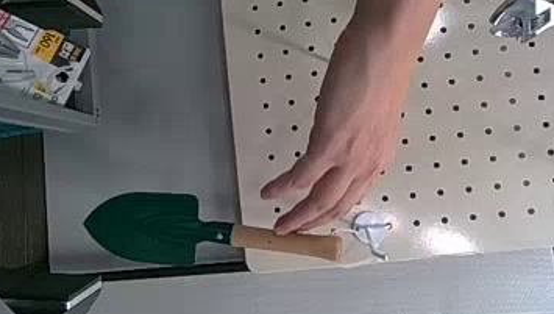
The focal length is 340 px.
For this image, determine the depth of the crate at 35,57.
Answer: ~260 mm
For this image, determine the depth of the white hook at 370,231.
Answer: ~357 mm
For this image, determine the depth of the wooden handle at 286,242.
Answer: ~275 mm
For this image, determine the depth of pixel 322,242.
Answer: ~271 mm
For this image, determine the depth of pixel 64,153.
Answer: ~423 mm
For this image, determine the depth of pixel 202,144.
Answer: ~409 mm
